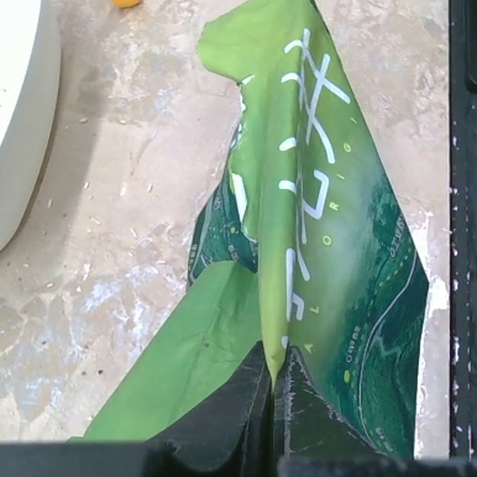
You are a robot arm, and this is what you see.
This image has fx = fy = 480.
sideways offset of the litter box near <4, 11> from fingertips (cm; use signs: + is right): -24.0
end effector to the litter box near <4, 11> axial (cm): 35.0
